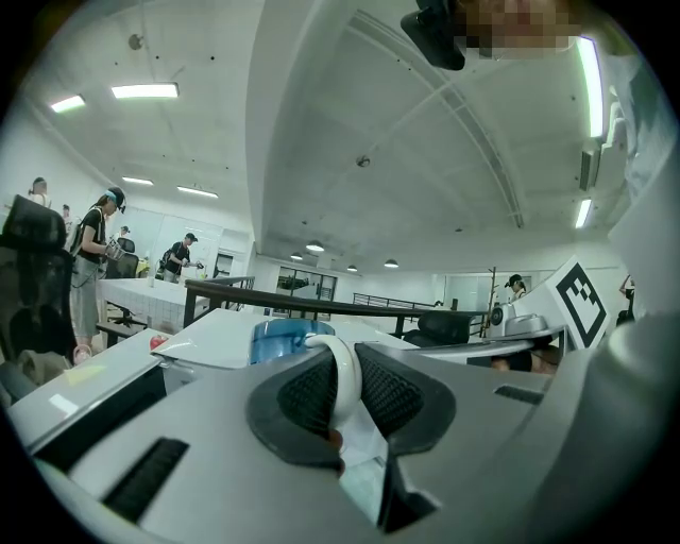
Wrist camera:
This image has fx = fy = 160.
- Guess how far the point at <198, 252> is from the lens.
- 3522 millimetres.
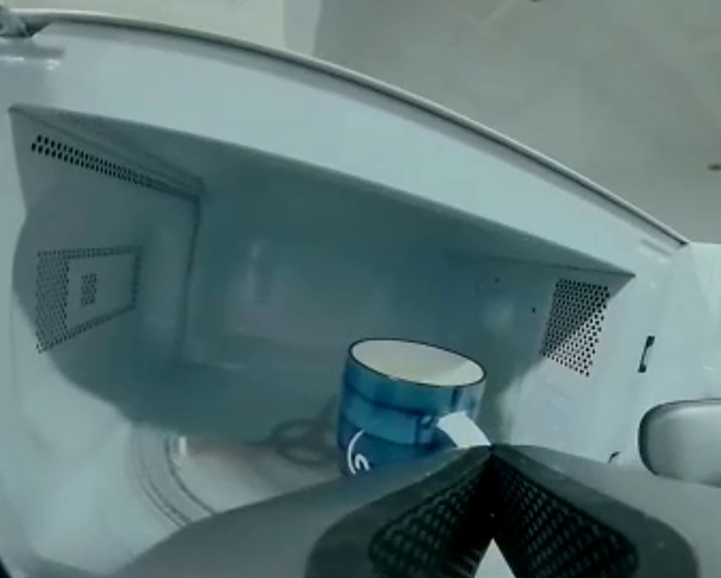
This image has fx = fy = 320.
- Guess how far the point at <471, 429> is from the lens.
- 128 millimetres.
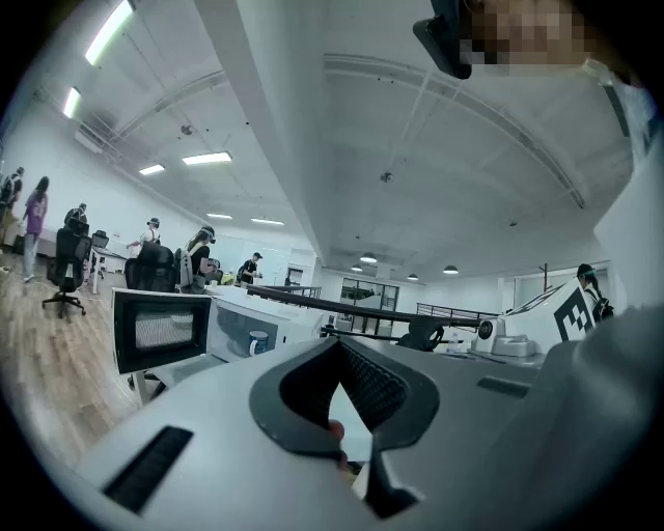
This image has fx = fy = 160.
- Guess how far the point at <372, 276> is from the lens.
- 6442 millimetres.
